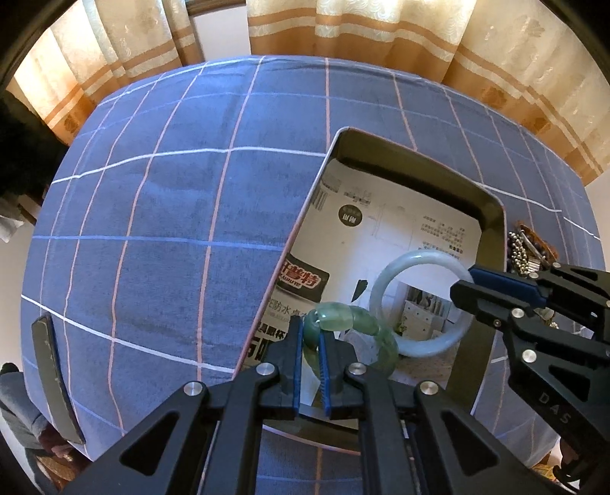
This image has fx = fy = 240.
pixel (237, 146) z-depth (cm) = 19.1
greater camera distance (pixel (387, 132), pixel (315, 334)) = pixel (387, 132)
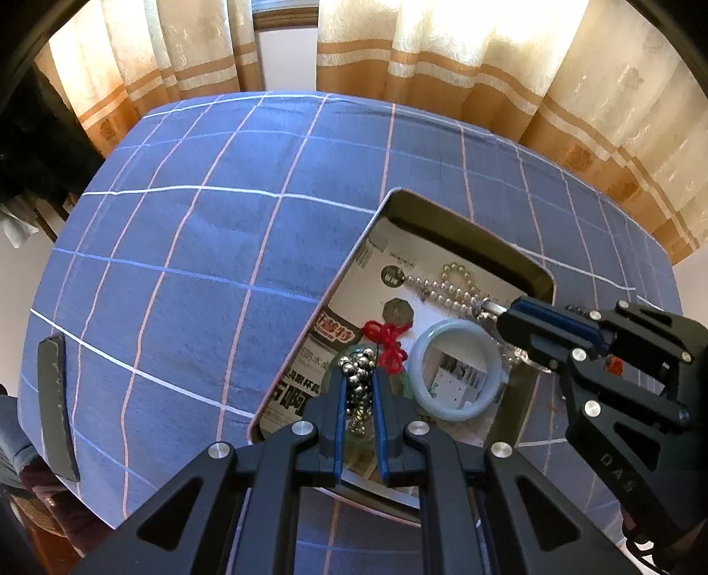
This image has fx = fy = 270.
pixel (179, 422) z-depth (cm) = 15.6
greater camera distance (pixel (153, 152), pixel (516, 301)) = pixel (153, 152)
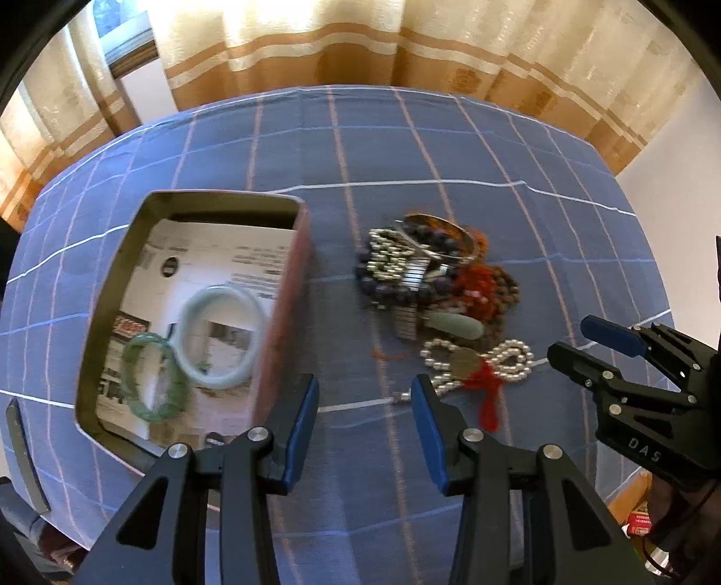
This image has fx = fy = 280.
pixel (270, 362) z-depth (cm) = 14.5
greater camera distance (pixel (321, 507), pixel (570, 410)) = pixel (570, 410)
